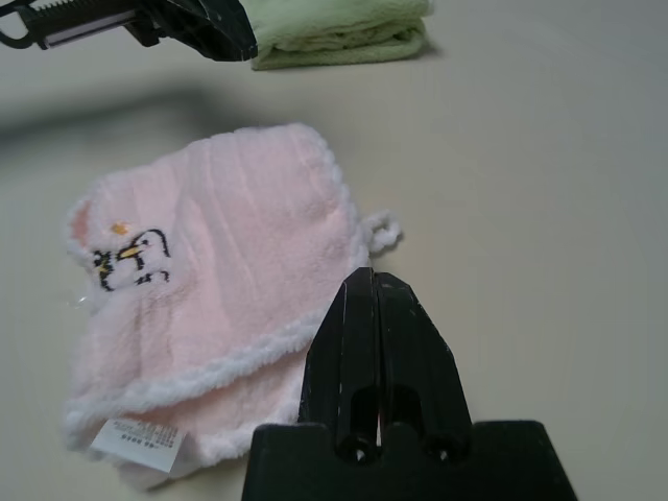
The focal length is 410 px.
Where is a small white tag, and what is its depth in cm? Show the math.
Location: (147, 444)
Opposite edges: (101, 428), (176, 452)
Span in pixels = sqrt((176 - 101)^2 + (452 - 428)^2) = 79 px
True span: about 2.8 cm
Depth = focal length * true span / span in pixels = 410 * 2.8 / 79 = 14.5 cm
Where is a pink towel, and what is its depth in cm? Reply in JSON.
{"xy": [216, 249], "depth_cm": 17.7}
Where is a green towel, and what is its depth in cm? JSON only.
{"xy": [297, 31], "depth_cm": 35.0}
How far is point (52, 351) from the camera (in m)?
0.20
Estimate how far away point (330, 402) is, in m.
0.08
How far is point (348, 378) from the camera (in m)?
0.08
